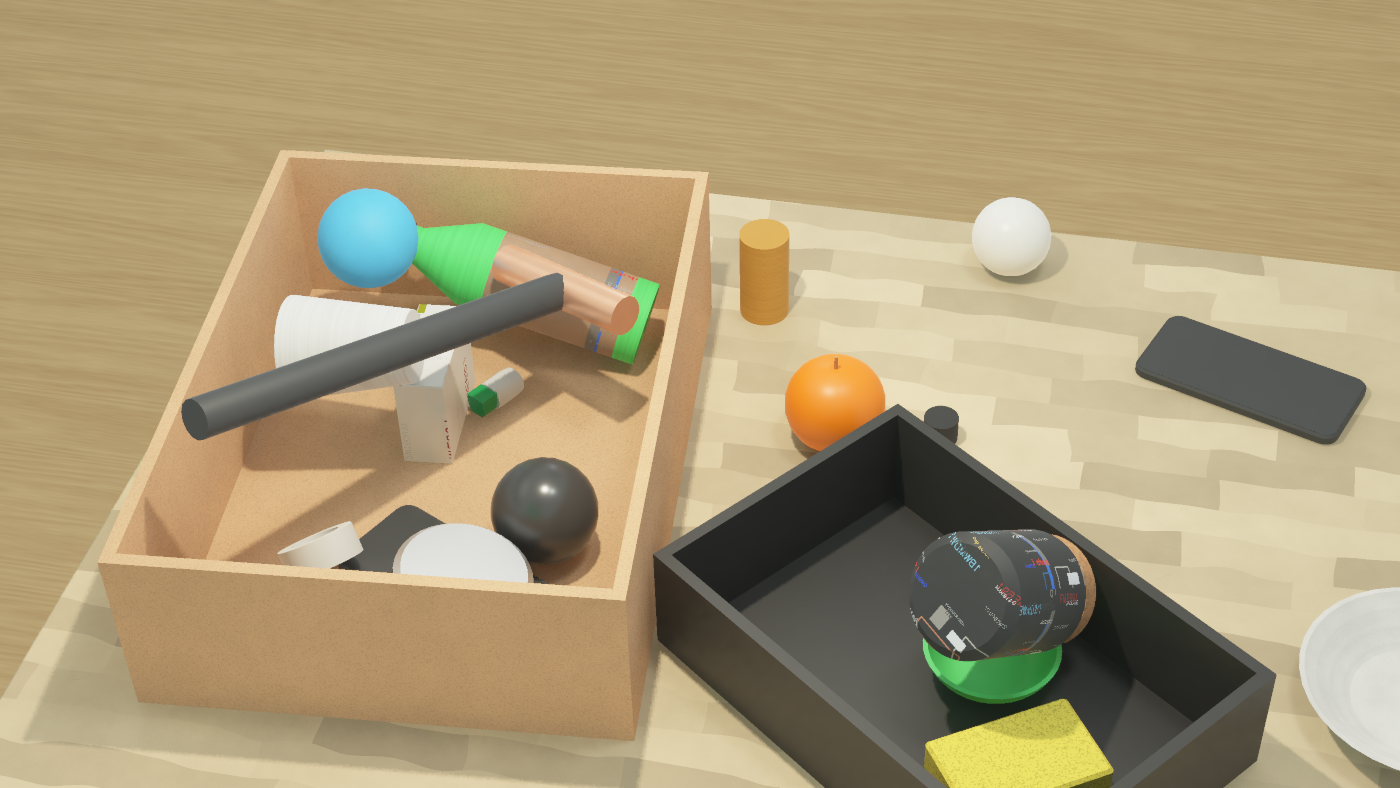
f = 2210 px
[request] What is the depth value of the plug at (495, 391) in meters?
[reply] 1.49 metres.
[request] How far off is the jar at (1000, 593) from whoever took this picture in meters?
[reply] 1.22 metres.
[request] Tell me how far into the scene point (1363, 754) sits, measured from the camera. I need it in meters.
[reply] 1.27 metres.
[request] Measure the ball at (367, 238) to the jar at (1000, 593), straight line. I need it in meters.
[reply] 0.49 metres.
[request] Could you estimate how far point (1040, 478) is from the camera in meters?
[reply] 1.45 metres.
